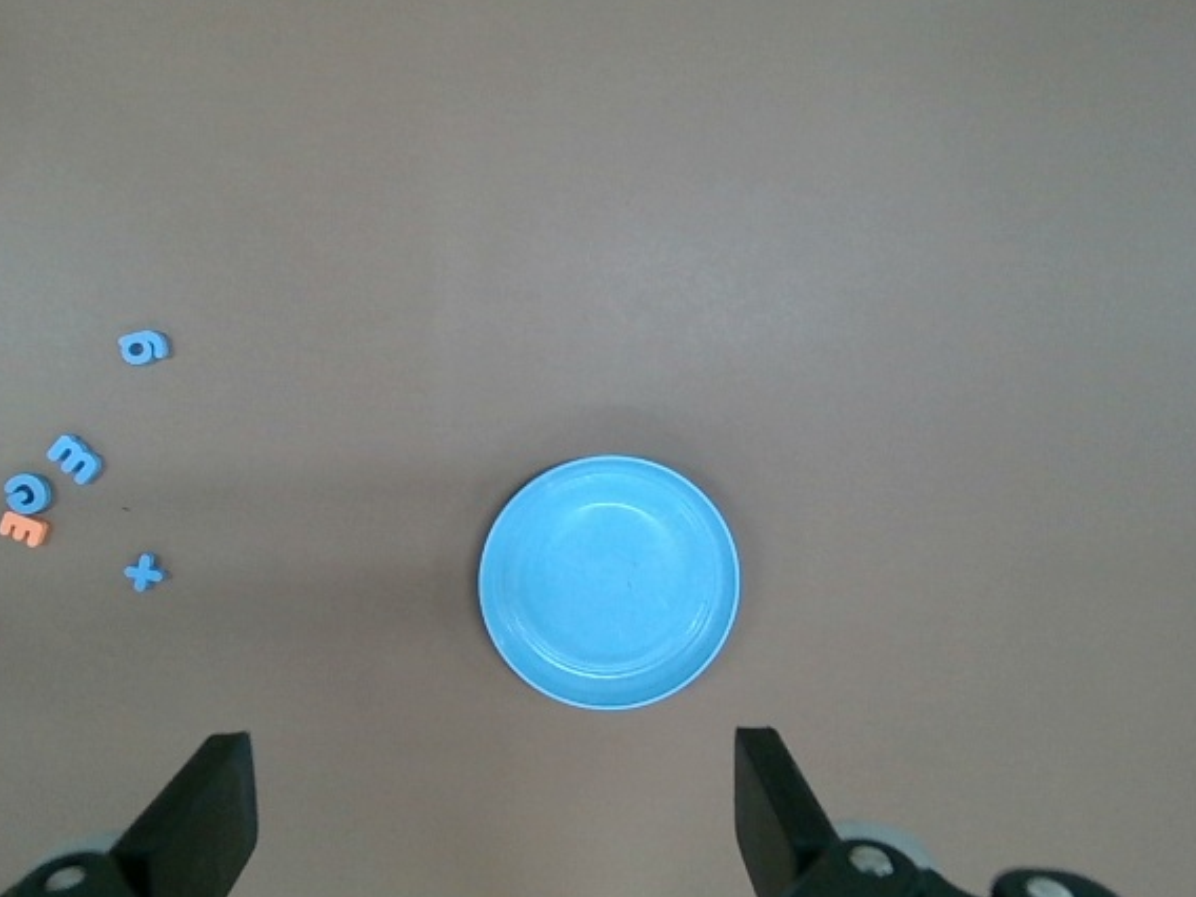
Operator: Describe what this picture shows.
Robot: A blue plate and a few small blue and orange letter- or symbol-shaped pieces lie on a plain grey-brown surface, with two dark gripper fingers at the bottom edge.
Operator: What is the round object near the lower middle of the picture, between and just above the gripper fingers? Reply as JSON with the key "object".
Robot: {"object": "blue plate"}
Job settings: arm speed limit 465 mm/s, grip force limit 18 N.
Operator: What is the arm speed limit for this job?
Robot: 465 mm/s
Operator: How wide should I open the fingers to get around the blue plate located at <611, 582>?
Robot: 19.7 cm
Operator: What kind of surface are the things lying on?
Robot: A plain, flat grey-brown surface
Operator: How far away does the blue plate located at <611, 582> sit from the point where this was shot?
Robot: 63.4 cm
